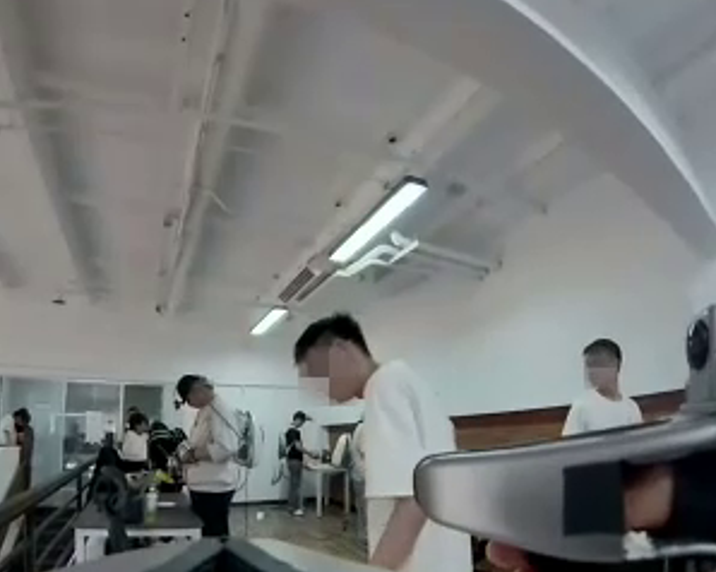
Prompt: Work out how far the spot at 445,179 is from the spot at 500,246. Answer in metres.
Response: about 1.49 m

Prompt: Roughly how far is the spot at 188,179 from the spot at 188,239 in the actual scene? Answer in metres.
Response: about 1.08 m

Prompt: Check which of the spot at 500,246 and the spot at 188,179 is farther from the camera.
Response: the spot at 500,246

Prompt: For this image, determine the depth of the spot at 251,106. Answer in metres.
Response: about 2.63 m

